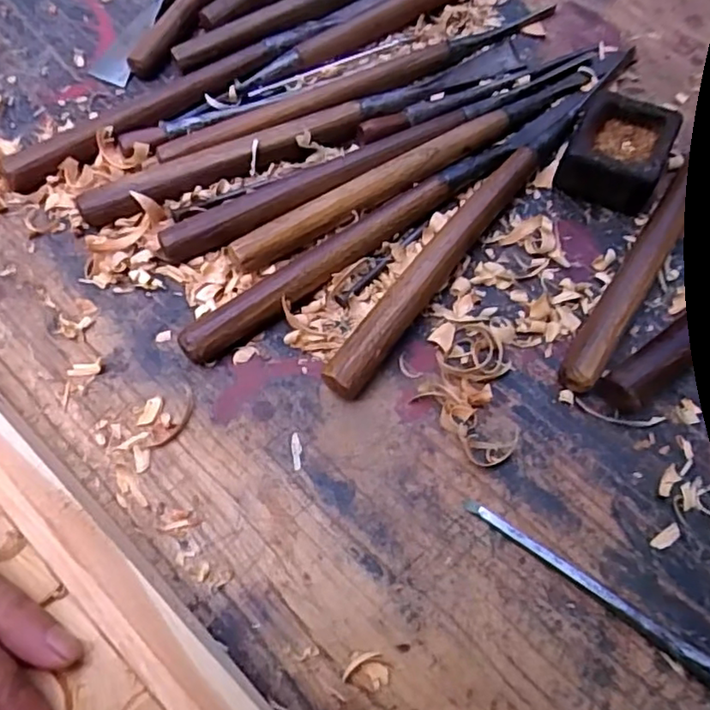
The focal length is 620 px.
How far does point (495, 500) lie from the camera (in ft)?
0.839

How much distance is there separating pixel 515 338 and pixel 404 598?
12.5 cm

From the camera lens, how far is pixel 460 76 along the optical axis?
0.347 m

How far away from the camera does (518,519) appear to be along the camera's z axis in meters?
0.253

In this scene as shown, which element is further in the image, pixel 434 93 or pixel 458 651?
pixel 434 93

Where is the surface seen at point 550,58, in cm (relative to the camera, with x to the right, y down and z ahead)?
(11.3, -17.1, 35.6)

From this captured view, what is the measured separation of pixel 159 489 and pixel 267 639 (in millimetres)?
76

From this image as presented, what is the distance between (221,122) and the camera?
0.332m

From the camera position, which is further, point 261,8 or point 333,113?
point 261,8

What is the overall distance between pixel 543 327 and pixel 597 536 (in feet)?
0.308

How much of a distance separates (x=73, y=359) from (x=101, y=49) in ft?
0.678

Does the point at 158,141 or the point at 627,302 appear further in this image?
the point at 158,141

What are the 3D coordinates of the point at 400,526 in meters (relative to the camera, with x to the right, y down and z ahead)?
(0.019, 0.070, 0.252)

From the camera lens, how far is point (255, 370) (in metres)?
0.284

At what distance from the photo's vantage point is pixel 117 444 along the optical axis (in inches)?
10.64

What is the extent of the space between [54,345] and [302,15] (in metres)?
0.236

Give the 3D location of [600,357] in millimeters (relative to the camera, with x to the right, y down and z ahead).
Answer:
(105, 1, 264)

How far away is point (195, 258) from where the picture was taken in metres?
0.304

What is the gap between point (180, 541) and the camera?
25.3 centimetres

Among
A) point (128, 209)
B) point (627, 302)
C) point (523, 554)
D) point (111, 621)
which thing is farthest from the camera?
point (128, 209)

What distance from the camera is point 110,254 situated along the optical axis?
0.303 metres

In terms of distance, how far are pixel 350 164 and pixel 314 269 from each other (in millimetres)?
66

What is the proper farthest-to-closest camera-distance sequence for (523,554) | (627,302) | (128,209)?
(128,209), (627,302), (523,554)
